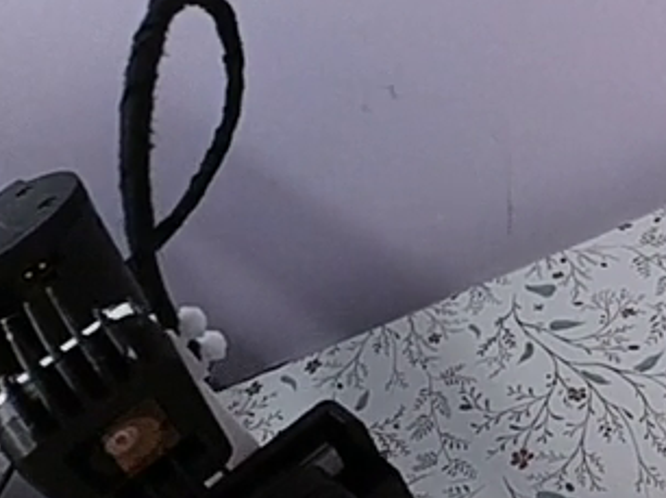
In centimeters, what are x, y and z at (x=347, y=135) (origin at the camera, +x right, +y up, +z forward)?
(1.3, 10.9, 71.5)

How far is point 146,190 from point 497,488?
1.454 ft

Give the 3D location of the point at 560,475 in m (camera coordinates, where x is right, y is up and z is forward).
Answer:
(0.163, -0.168, 0.510)

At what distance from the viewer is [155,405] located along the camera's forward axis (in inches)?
4.94

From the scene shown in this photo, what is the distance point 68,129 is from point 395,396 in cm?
38.6

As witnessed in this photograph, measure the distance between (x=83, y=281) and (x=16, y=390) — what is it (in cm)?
10.6

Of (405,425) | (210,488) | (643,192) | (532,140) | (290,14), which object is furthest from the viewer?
(643,192)

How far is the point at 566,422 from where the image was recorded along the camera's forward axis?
1.793 ft

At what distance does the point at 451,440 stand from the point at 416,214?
0.266 m

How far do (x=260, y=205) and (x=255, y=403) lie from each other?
19.1 centimetres

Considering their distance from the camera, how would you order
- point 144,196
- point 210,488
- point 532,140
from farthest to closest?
1. point 532,140
2. point 210,488
3. point 144,196

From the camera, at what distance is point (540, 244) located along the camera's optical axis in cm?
80.9

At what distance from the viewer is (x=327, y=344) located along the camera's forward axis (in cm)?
81.6

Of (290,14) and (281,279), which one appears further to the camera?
(281,279)

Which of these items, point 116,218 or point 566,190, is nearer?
point 116,218

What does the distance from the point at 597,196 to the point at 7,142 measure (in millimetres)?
621

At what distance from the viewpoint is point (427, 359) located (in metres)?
0.671

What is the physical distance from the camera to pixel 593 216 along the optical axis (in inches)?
31.70

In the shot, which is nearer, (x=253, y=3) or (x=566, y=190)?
(x=253, y=3)

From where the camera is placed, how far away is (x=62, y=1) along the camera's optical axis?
610mm

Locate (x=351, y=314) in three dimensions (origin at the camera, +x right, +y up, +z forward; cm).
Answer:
(2.0, -7.0, 80.4)

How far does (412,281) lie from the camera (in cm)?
79.9

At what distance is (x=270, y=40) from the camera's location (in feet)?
2.166
